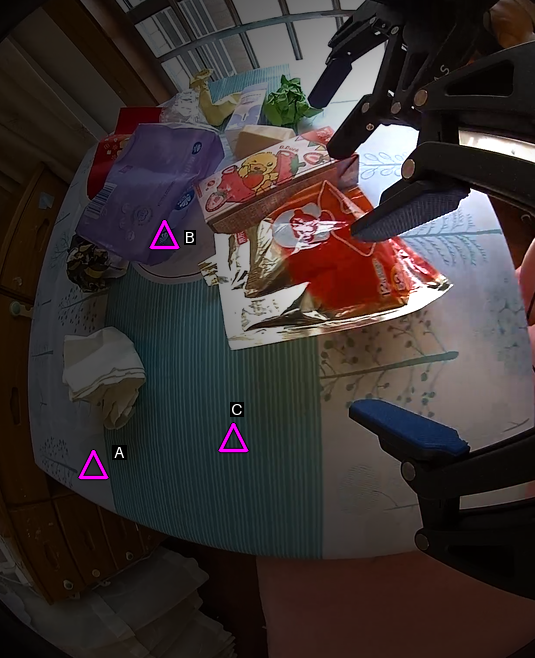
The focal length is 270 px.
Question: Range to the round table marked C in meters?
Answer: 0.205 meters.

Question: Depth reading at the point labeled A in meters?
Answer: 0.247 meters.

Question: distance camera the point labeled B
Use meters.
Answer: 0.209 meters.

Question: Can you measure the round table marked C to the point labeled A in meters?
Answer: 0.209 meters.

